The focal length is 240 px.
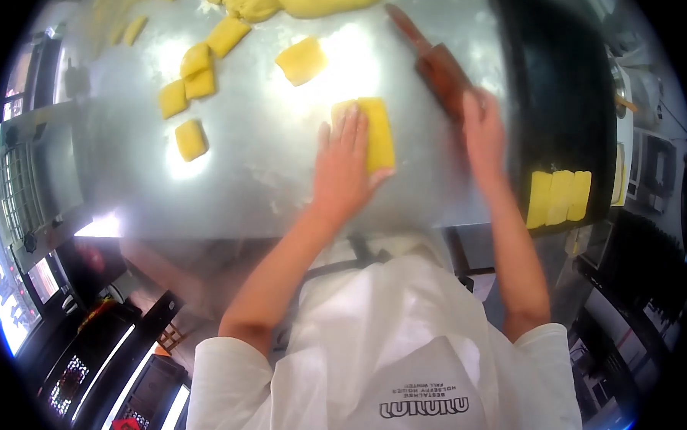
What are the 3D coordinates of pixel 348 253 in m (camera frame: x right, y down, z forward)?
(0.009, 0.067, 0.405)

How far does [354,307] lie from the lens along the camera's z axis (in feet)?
0.85

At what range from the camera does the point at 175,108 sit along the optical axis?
0.34 meters

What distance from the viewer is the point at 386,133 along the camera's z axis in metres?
0.36

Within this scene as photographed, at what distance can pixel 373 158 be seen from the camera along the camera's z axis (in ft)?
1.19

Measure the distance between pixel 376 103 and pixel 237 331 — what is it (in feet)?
1.40

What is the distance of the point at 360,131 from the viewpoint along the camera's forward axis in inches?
13.89

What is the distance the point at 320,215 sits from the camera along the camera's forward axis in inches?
13.86

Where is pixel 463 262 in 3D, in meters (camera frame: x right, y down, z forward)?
(0.441, 0.177, 0.774)

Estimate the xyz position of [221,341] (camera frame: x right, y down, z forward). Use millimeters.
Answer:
(-156, 163, 239)

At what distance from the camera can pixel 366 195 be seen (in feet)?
1.21

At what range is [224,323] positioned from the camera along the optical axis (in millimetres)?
306

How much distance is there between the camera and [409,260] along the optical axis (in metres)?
0.31
